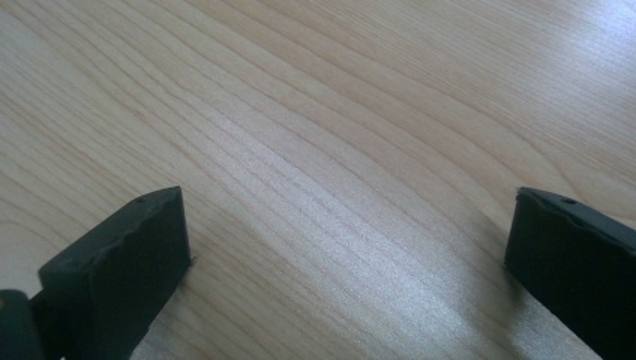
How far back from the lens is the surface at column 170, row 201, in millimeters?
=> 74
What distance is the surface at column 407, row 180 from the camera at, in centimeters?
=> 10.7
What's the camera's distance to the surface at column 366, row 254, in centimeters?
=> 9.7
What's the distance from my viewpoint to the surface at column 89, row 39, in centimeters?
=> 13.8
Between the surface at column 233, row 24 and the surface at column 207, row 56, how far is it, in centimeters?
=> 2.1
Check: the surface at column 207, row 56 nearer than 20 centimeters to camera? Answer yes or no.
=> Yes.
